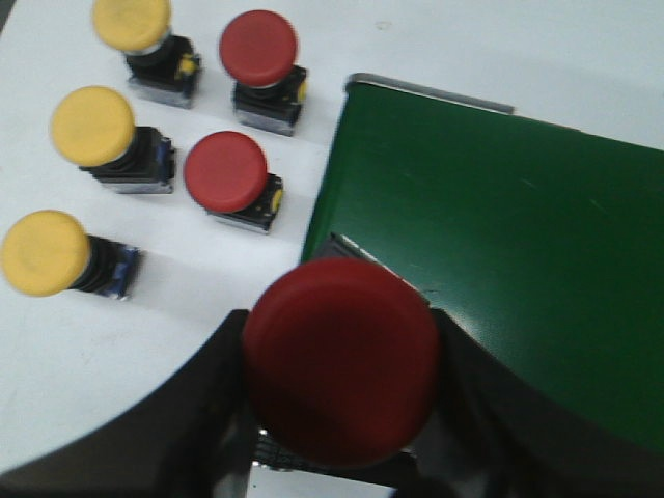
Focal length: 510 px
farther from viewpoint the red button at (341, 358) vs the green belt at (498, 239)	The green belt
